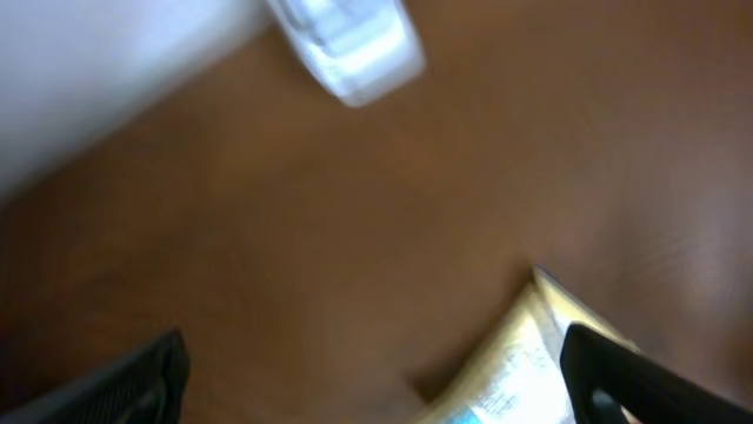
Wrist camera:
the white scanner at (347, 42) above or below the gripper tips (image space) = above
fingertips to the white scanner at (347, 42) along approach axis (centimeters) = 29
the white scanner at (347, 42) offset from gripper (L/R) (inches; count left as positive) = 1
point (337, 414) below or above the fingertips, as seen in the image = below
